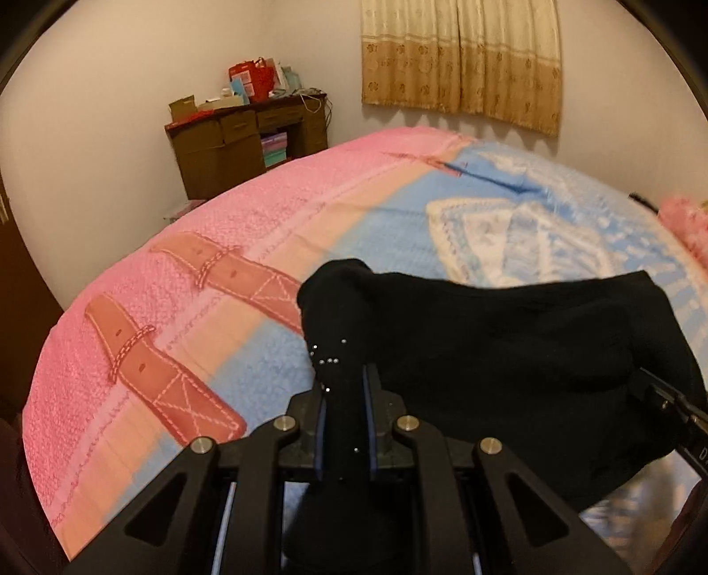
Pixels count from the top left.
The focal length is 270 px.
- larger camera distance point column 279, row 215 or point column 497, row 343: Point column 279, row 215
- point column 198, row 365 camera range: 0.163 meters
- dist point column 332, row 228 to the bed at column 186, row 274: 0.148 meters
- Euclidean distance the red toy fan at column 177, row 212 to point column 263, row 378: Not found
